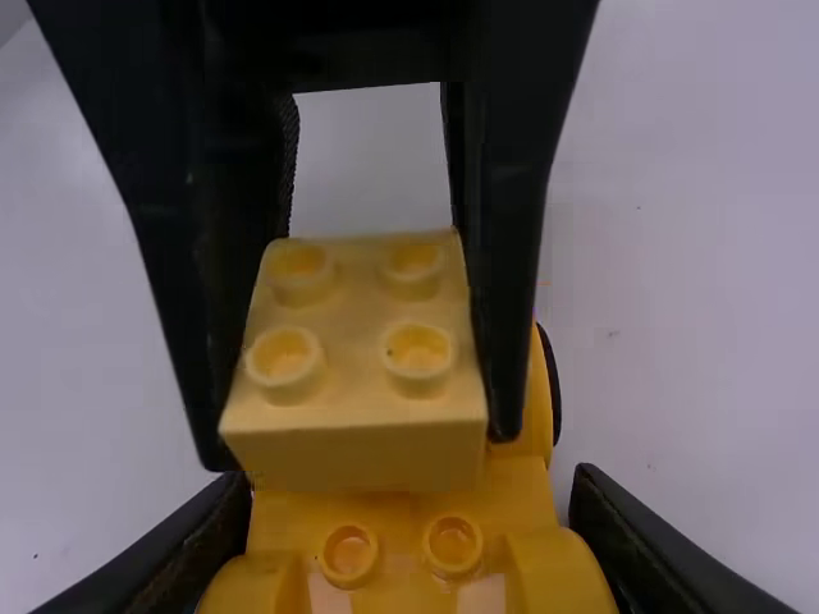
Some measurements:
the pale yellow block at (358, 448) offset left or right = left 8 millimetres
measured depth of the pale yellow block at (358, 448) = 67 millimetres
